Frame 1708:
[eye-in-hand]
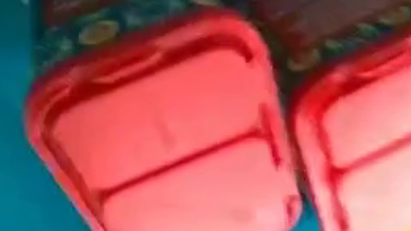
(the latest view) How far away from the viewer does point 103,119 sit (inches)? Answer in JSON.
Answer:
{"value_in": 3.9}
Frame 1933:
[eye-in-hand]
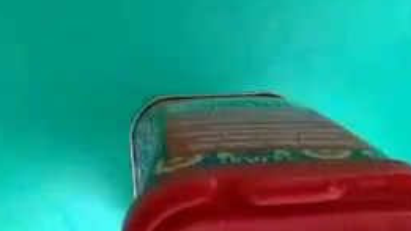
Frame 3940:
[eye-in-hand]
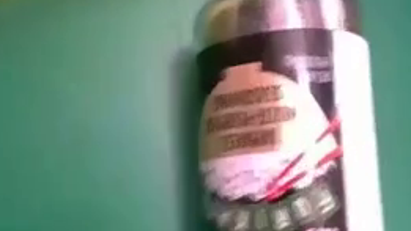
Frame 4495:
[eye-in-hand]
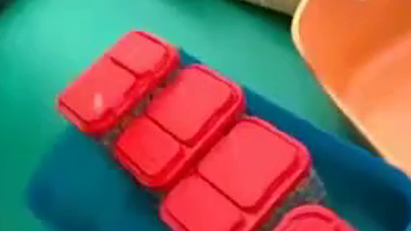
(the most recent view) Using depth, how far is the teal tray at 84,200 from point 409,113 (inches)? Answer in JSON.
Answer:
{"value_in": 8.2}
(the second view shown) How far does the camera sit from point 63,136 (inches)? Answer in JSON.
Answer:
{"value_in": 7.5}
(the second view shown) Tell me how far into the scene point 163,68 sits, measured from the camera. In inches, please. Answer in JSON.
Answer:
{"value_in": 7.7}
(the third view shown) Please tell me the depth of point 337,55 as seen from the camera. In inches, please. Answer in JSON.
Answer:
{"value_in": 6.1}
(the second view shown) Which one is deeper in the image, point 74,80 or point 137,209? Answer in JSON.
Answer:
{"value": "point 74,80"}
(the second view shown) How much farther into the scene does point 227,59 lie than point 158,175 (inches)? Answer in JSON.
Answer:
{"value_in": 5.0}
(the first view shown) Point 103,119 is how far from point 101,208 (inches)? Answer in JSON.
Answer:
{"value_in": 0.9}
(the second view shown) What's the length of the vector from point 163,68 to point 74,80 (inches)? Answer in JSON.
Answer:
{"value_in": 1.3}
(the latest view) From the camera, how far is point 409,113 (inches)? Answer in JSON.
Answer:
{"value_in": 12.0}
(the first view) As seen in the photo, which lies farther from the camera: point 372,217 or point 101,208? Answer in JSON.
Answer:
{"value": "point 372,217"}
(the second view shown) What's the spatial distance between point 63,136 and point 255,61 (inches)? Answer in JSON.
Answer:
{"value_in": 3.1}
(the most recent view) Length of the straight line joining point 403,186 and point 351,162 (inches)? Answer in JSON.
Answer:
{"value_in": 1.1}
